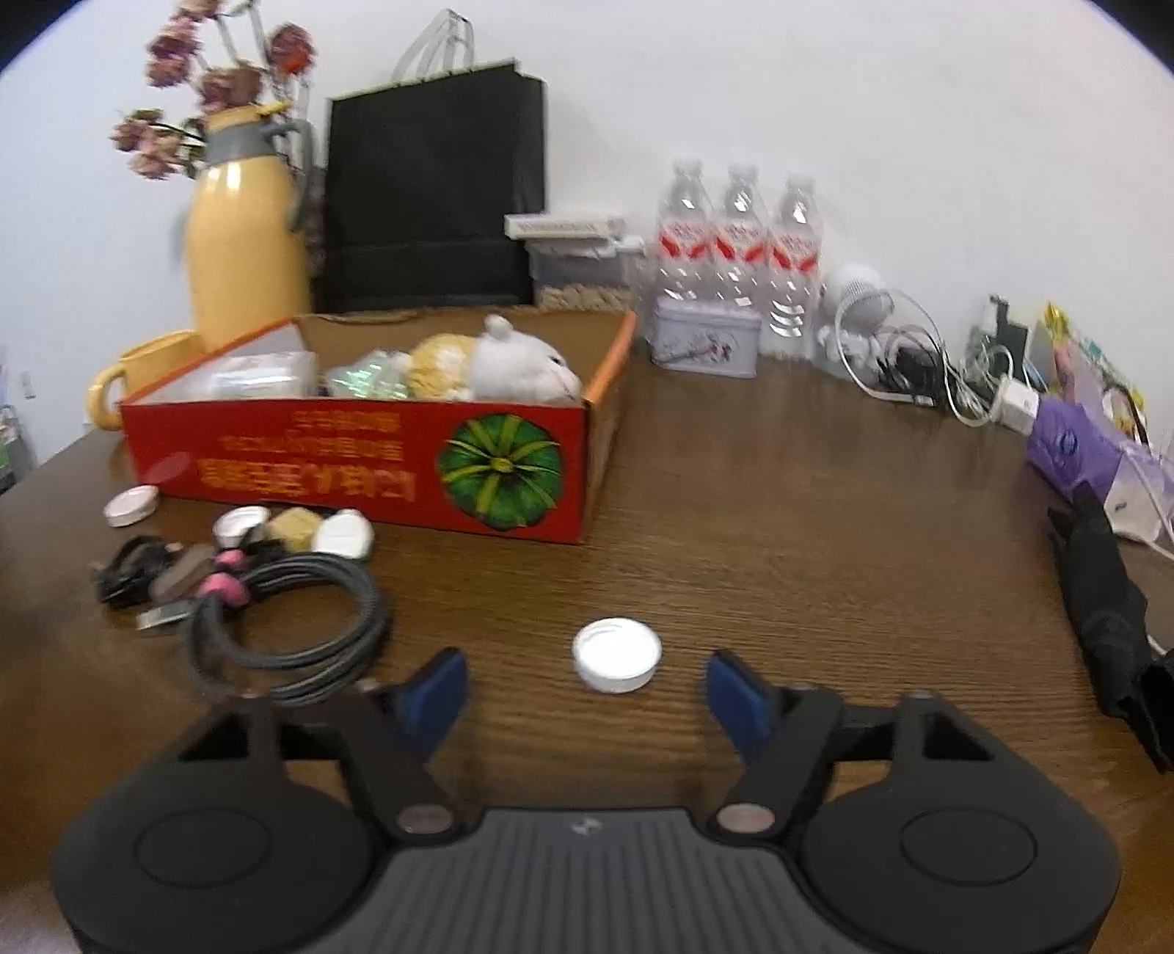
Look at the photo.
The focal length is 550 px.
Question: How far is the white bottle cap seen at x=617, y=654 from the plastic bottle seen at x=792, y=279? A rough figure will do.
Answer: The plastic bottle seen at x=792, y=279 lies at a distance from the white bottle cap seen at x=617, y=654 of about 20 inches.

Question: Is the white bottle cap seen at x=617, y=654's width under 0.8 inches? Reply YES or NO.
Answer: NO

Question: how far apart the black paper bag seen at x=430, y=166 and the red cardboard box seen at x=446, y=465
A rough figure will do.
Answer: Going straight from the black paper bag seen at x=430, y=166 to the red cardboard box seen at x=446, y=465 covers 17 inches.

